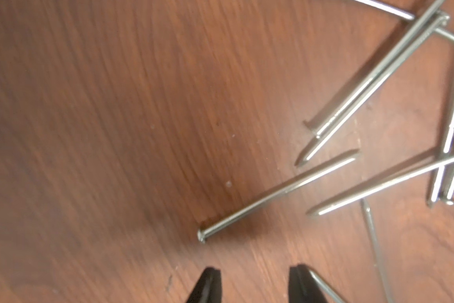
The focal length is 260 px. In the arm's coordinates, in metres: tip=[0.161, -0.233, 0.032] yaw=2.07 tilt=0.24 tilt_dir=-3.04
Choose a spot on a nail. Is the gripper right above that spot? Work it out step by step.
Nail: at (355, 193)
Going straight down, the gripper lands at: (254, 226)
Offset right in the picture ≈ 0.045 m
Offset up in the picture ≈ 0.014 m
Picture right, in the arm's axes = (cos(yaw), sin(yaw)) = (cos(2.07), sin(2.07)) = (-0.479, 0.878)
Picture up, in the arm's axes = (-sin(yaw), cos(yaw)) = (-0.878, -0.479)
Move = offset right × picture right + offset up × picture up = 0.045 × (-0.479, 0.878) + 0.014 × (-0.878, -0.479) = (-0.034, 0.033) m
Target = tip + move = (0.161, -0.233) + (-0.034, 0.033) = (0.127, -0.200) m
Length of the move = √((-0.034)² + 0.033²) = 0.047 m
Lined up (within 0.02 m)? 0.047 ≥ 0.02, so no
